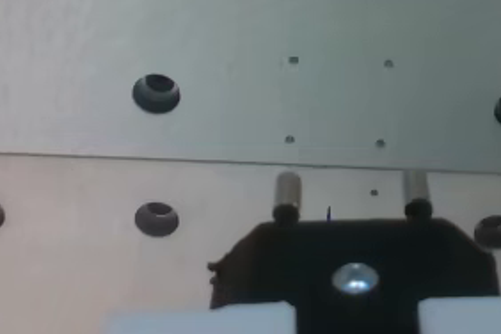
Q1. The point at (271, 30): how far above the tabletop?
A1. 0.0 centimetres

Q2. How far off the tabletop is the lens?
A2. 35.6 centimetres

